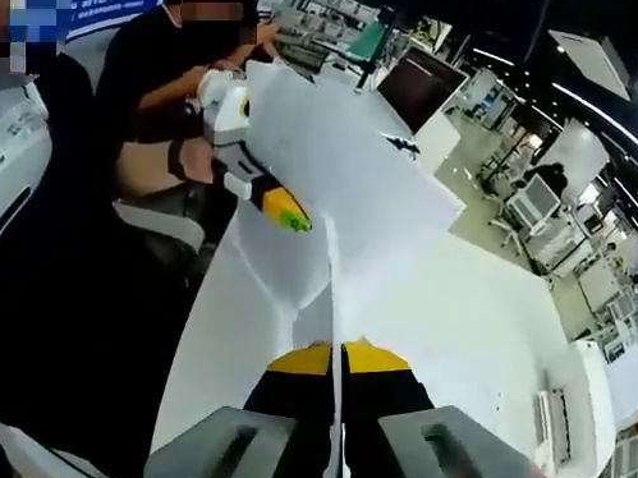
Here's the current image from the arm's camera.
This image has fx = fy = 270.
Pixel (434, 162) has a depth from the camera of one hundred ninety-one centimetres.
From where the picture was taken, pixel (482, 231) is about two hundred sixty-five centimetres away.
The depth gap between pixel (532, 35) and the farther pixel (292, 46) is three hundred sixteen centimetres.
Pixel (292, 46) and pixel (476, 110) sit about three hundred eighty-five centimetres from each other.
